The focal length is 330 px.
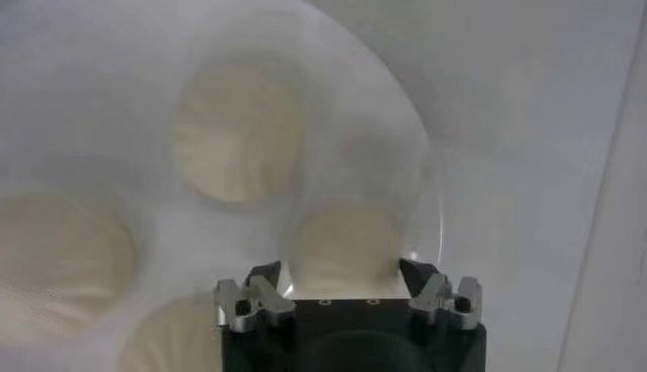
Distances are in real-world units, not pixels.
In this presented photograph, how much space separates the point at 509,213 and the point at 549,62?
0.453 feet

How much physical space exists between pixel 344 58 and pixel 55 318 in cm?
22.7

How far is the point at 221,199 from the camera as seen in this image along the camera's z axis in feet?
0.699

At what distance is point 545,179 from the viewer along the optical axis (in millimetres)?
302

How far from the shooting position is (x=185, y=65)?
19.3 centimetres

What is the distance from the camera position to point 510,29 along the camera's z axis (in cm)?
27.5

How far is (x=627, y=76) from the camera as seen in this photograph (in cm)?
32.0

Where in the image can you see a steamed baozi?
(342, 251)

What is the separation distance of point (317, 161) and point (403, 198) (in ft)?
0.219

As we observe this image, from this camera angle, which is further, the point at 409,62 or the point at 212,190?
the point at 409,62

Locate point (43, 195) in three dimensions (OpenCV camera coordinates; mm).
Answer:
(-155, 2, 181)

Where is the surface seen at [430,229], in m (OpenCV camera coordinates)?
(0.076, 0.028, 0.242)

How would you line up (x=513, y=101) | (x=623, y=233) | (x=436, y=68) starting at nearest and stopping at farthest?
(x=436, y=68)
(x=513, y=101)
(x=623, y=233)

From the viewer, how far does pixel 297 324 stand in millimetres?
148

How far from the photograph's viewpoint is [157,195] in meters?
0.201

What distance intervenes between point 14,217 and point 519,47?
37.2cm

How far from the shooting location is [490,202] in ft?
0.936

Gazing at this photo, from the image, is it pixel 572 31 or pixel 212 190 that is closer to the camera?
pixel 212 190
